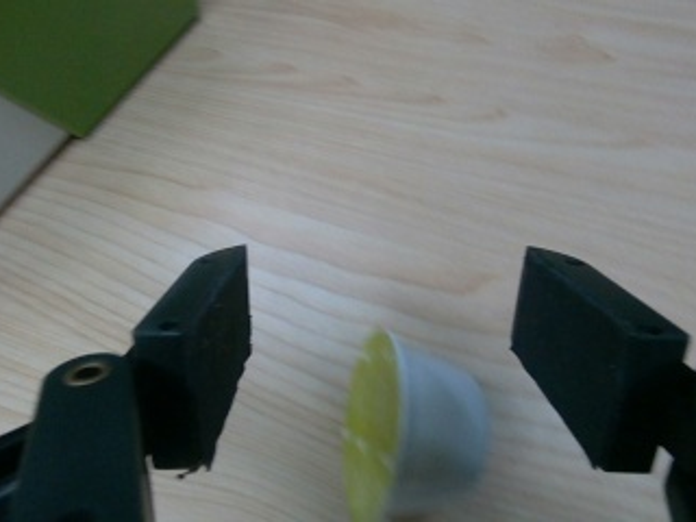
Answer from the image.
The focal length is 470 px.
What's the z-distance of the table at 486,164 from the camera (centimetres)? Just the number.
22.0

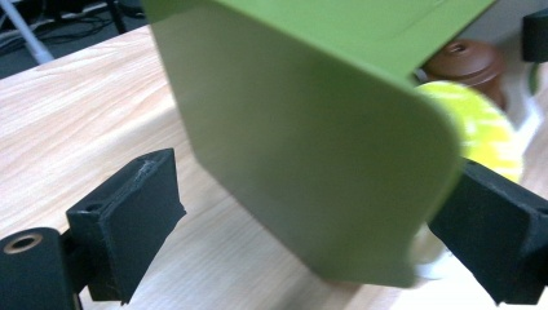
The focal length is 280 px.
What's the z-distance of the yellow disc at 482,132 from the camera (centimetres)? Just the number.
10.7

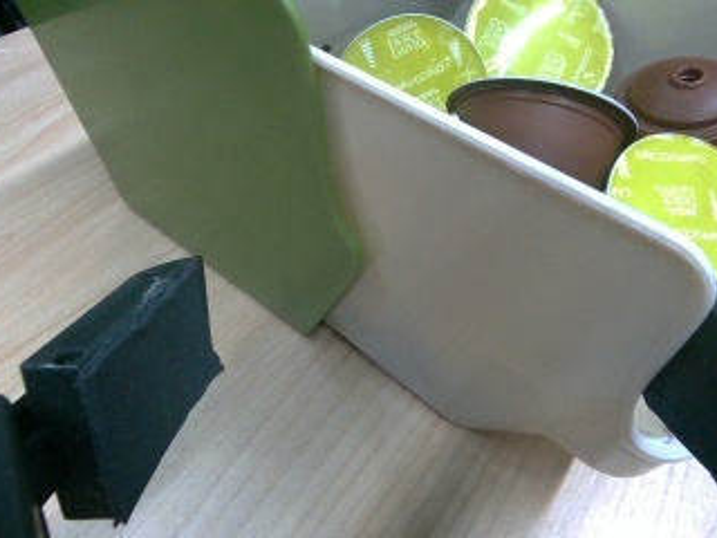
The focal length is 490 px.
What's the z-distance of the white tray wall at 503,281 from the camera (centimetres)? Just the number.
8.9

